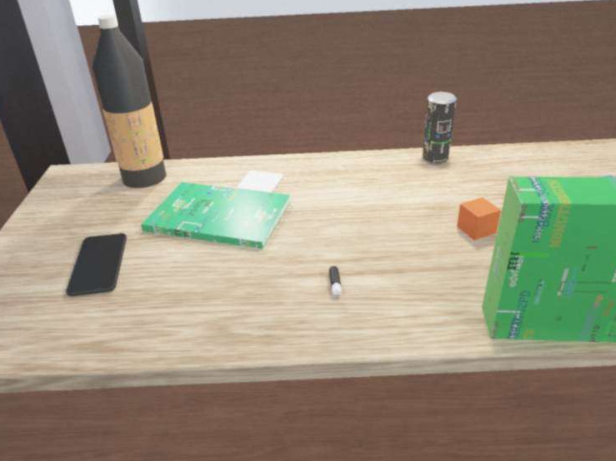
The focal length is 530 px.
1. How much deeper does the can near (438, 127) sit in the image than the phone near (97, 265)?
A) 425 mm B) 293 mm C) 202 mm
C) 202 mm
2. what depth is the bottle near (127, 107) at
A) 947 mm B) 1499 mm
A) 947 mm
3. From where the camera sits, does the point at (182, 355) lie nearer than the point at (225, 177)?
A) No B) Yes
B) Yes
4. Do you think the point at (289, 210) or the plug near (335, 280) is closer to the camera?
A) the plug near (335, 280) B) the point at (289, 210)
A) the plug near (335, 280)
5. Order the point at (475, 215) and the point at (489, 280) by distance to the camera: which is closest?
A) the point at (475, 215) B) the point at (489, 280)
B) the point at (489, 280)
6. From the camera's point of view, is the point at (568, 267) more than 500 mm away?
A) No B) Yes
B) Yes
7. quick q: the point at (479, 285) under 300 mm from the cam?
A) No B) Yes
A) No
